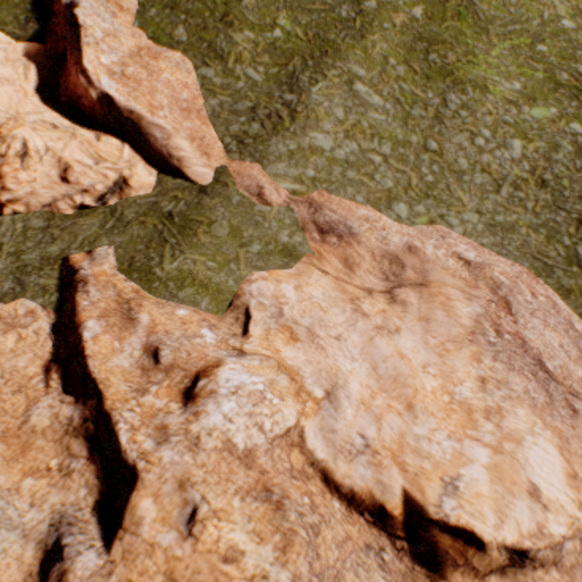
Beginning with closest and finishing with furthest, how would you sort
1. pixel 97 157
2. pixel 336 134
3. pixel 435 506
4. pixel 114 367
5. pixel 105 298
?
1. pixel 435 506
2. pixel 114 367
3. pixel 105 298
4. pixel 97 157
5. pixel 336 134

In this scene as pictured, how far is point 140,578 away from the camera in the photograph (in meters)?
13.5

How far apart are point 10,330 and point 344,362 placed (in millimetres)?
13061

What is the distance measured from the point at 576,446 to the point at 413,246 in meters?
10.7

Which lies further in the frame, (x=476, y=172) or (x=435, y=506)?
(x=476, y=172)

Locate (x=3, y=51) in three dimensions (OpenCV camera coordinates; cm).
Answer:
(-1588, -1339, 2881)

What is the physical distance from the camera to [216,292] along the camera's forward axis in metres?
22.1

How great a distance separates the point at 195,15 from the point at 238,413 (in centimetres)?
2602

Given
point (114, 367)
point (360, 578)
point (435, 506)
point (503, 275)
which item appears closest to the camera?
point (360, 578)

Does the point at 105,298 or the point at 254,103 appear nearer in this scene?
the point at 105,298

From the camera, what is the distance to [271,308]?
21378mm

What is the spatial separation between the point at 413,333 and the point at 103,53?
2170 centimetres

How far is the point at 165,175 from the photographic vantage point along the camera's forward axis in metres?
25.4

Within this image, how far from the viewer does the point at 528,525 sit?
669 inches

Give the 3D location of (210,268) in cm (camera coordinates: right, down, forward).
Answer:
(-349, -102, 2259)

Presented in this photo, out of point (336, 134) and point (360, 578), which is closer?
point (360, 578)

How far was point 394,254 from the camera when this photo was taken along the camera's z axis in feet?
78.1

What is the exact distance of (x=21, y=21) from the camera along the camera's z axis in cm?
3088

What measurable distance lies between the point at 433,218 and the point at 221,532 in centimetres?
1823

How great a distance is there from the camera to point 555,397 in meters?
20.1

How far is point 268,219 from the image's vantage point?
24243mm

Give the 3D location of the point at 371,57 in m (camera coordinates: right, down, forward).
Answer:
(5.04, -14.43, 30.42)

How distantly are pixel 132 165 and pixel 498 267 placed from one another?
18566mm
